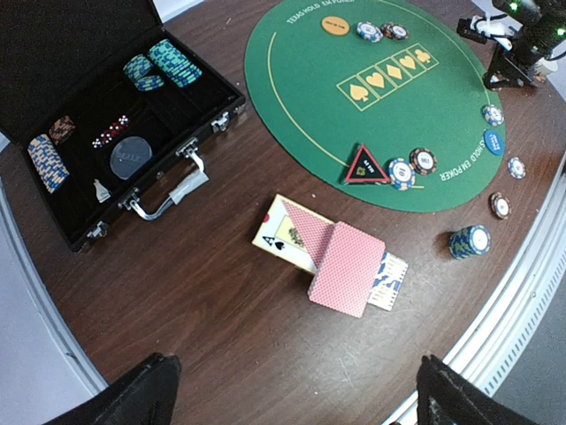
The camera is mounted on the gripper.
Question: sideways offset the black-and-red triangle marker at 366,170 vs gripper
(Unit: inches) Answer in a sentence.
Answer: Lining my fingers up with the black-and-red triangle marker at 366,170 takes a sideways move of 3.7 in to the right.

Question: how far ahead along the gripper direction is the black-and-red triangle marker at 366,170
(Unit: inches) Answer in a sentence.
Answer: Along where the gripper points, the separation between its tips and the black-and-red triangle marker at 366,170 is 12.1 in.

